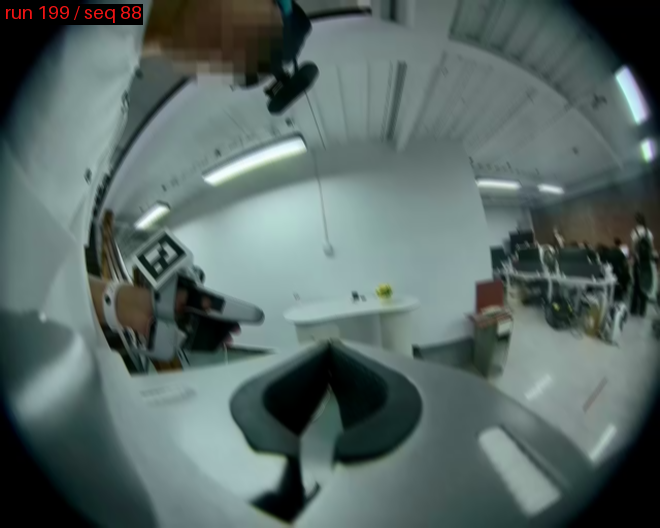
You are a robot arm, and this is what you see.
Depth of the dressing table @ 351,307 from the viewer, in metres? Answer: 1.30
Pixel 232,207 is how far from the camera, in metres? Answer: 1.91
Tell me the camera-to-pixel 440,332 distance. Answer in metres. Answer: 1.48
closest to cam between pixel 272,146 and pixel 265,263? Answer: pixel 272,146
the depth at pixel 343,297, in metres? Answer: 1.67
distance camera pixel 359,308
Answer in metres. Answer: 1.24
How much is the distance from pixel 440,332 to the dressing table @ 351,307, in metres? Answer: 1.18
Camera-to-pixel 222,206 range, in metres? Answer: 1.95
